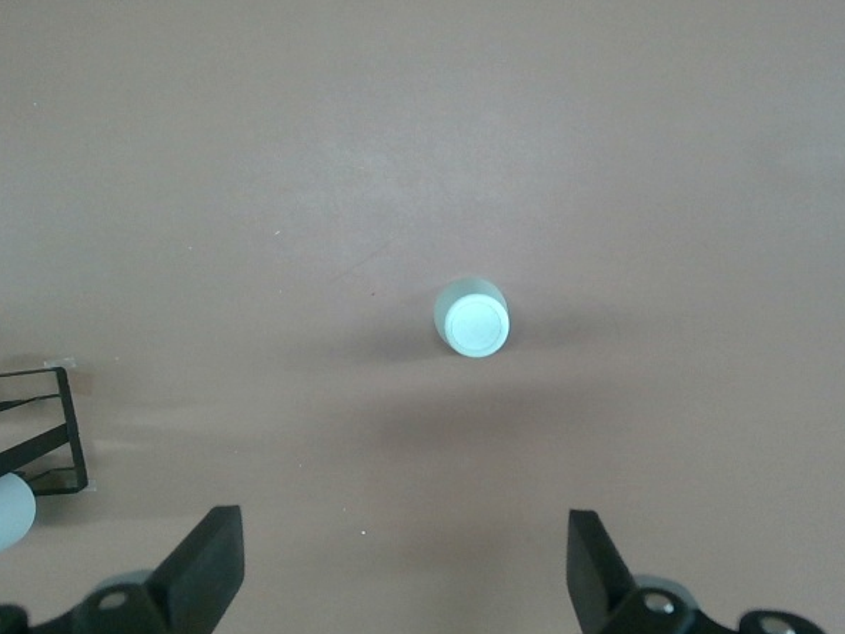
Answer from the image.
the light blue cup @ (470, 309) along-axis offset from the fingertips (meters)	0.304
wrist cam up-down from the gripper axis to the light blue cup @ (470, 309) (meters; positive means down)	-0.036
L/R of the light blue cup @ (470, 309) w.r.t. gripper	right
